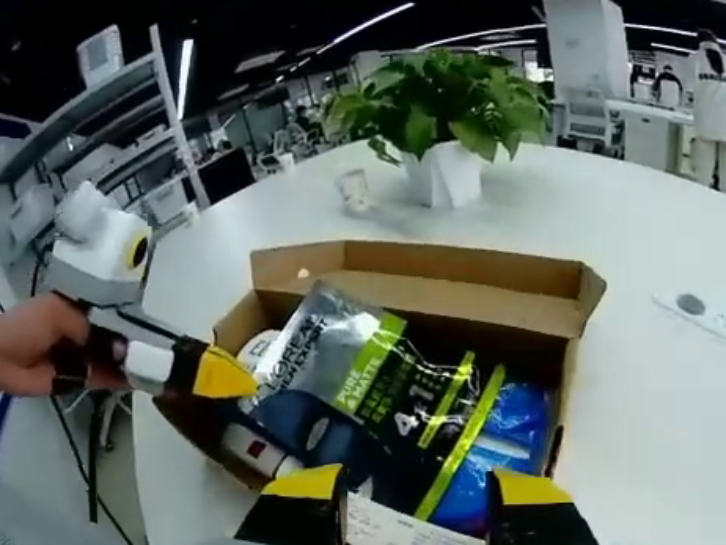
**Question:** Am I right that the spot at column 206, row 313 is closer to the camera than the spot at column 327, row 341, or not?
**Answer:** Nope

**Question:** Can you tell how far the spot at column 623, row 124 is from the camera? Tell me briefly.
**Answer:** 80.2 inches.

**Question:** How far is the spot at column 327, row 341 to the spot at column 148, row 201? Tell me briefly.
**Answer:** 84.0 inches or so.

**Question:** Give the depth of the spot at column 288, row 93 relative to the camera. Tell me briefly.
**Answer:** About 223.5 inches.

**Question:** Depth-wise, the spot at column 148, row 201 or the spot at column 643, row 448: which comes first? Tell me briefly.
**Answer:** Going with the spot at column 643, row 448.

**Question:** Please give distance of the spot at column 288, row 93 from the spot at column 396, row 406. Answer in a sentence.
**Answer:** It comes to 265.0 inches.

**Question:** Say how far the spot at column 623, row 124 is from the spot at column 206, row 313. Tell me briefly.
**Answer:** approx 127.1 inches

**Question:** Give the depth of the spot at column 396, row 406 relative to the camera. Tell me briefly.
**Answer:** Around 7.7 inches.

